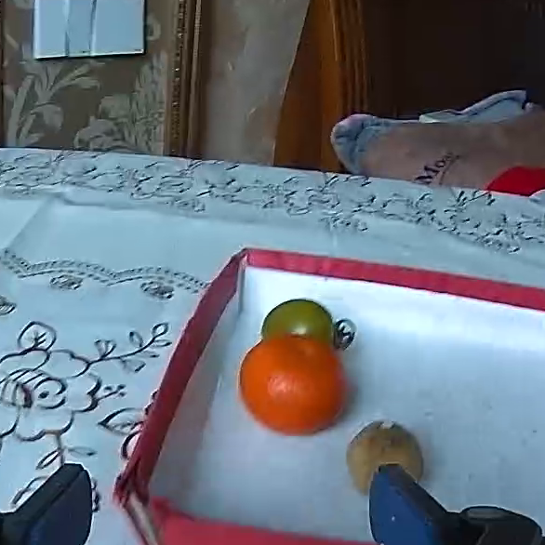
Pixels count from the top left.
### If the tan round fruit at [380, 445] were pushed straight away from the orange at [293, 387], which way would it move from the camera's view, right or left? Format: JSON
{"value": "right"}

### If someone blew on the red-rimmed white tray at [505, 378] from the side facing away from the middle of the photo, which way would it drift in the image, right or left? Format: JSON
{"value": "left"}

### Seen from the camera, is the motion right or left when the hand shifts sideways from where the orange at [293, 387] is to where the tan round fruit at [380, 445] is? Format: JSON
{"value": "right"}

